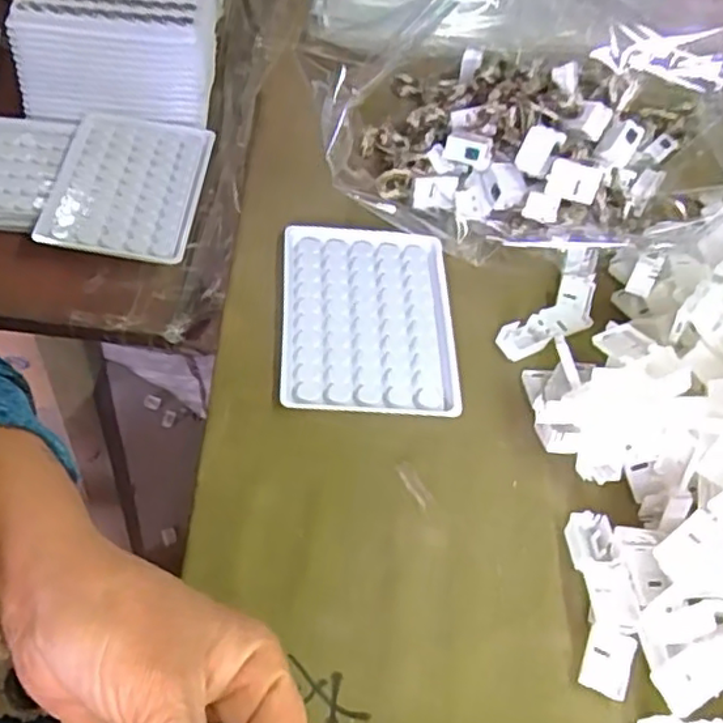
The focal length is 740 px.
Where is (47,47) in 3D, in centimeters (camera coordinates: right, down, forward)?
(-21.0, -20.8, 49.3)

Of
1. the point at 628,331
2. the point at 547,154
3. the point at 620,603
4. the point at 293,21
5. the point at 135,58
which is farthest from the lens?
the point at 293,21

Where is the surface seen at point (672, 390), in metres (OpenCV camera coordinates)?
(0.138, 0.014, 0.349)

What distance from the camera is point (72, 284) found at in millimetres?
460

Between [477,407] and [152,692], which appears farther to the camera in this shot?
[477,407]

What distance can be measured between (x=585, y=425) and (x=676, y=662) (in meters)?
0.112

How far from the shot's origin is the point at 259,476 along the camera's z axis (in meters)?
0.355

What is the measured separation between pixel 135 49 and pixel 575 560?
41.9cm

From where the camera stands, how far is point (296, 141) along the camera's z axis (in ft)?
1.646

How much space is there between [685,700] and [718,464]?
100 millimetres

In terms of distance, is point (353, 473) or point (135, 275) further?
point (135, 275)

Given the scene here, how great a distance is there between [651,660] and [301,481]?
17.1 cm

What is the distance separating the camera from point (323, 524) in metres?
0.343

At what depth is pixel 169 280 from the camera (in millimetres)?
473

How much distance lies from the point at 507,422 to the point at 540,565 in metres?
0.080

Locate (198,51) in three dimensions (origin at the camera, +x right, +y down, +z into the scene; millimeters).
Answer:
(-111, -206, 507)

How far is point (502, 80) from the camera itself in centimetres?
49.0

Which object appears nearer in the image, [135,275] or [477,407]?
[477,407]

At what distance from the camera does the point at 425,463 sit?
374 mm

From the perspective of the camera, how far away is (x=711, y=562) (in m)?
0.320

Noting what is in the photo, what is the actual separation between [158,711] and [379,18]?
1.650 feet

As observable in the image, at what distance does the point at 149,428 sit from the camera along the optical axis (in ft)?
4.021

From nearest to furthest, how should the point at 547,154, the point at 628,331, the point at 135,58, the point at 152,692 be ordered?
1. the point at 152,692
2. the point at 628,331
3. the point at 547,154
4. the point at 135,58
